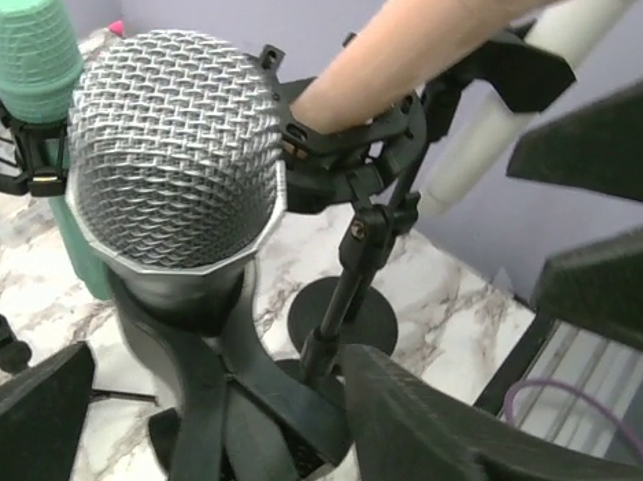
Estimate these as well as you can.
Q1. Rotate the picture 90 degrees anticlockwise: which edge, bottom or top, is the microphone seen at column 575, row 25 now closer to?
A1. top

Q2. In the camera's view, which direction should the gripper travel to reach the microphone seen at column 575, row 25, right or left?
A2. right

